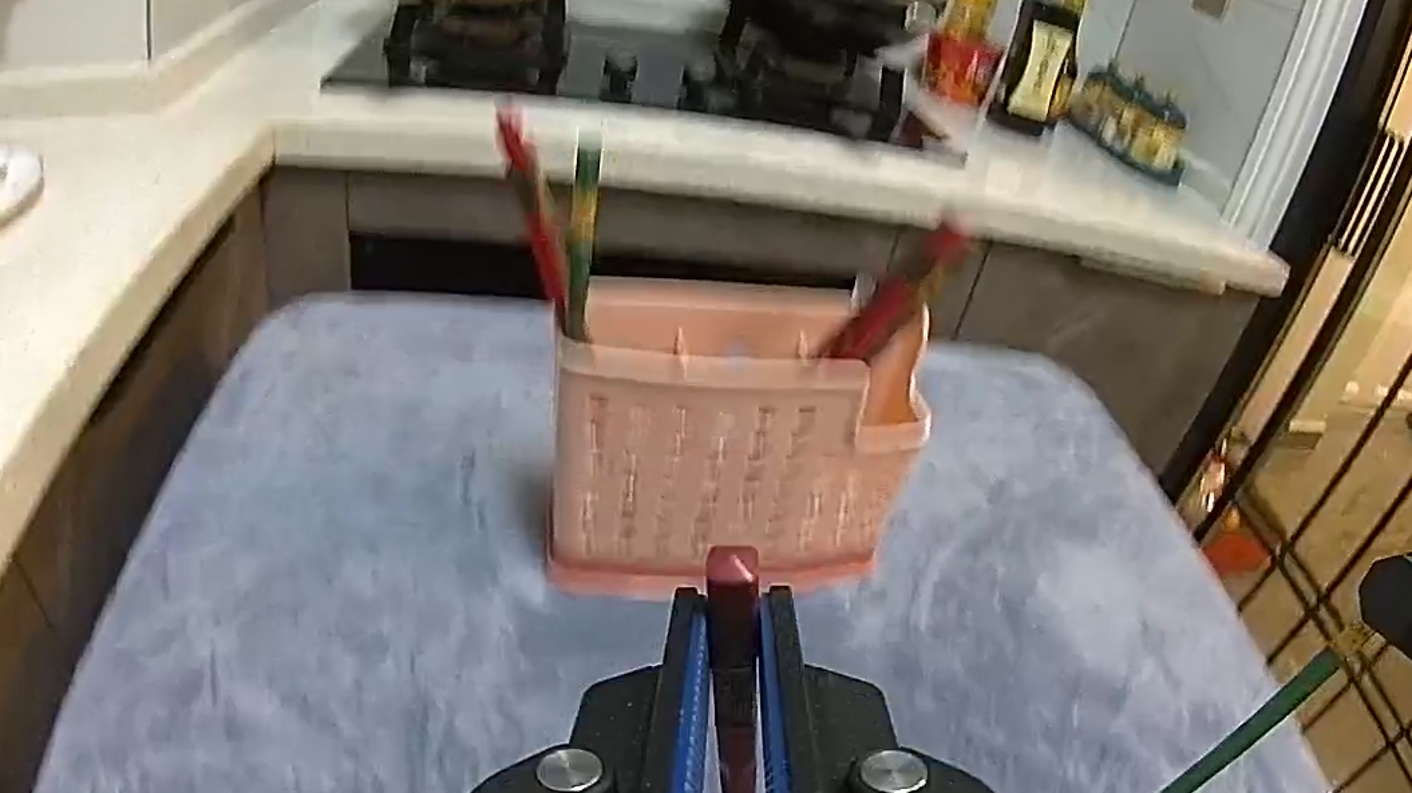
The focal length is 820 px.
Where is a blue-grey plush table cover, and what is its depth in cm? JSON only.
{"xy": [339, 623], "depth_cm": 36.3}
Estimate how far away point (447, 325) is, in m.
0.580
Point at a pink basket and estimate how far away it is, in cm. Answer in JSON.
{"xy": [703, 436], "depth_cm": 36.7}
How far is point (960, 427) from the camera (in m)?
0.596
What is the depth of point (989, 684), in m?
0.407
